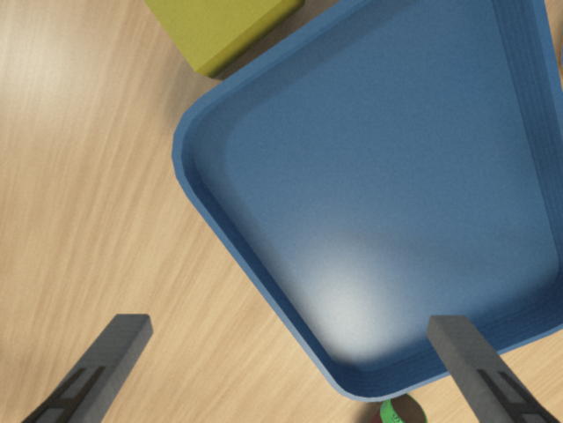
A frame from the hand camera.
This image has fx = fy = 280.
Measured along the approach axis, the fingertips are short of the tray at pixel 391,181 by 105mm.
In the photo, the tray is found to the right of the gripper.
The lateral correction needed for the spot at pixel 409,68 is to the right.
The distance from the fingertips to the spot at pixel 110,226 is 155mm.
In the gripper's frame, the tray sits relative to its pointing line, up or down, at 16mm up.
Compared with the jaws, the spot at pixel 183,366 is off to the left.
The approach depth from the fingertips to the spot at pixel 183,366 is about 102mm.
